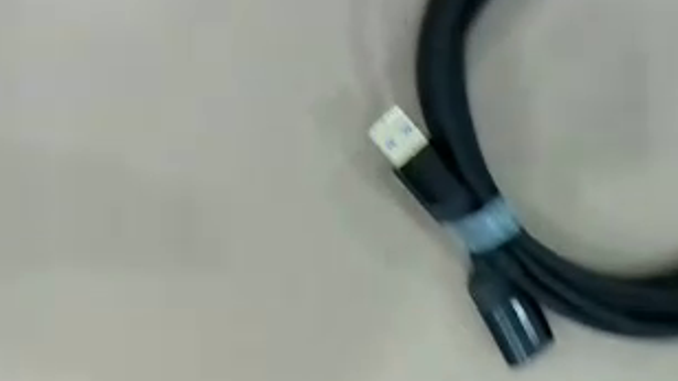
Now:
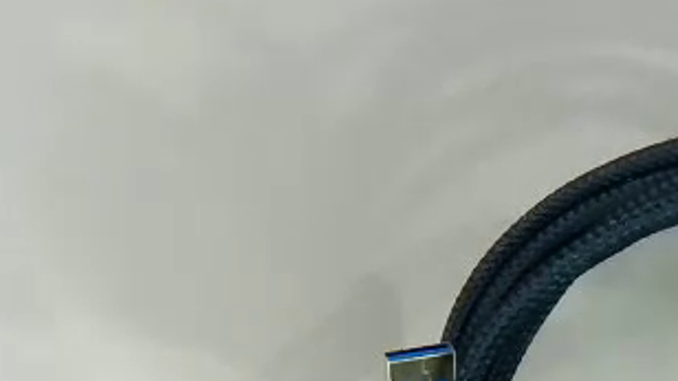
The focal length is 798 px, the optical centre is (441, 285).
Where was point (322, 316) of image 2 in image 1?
[362, 110]
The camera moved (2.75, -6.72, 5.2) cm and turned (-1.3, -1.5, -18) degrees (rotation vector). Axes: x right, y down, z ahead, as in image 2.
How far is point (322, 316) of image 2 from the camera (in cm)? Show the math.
Same point in image 1: (362, 110)
Lens distortion: small
Corrected for the turn = (362, 110) rotated by (1.3, 1.5, 18) degrees = (443, 79)
Disparity in y = 79 - 316 = -237 px
Pixels from centre = 79 - 285 = -206 px
Depth = (focal length · move down - pixels from centre · move ahead) / disparity = (798 · (-6.72) - (-206) · 5.2) / (-237) = (-5362.56 - (-1071.2)) / (-237) = -4291.36 / (-237) = 18.1 cm
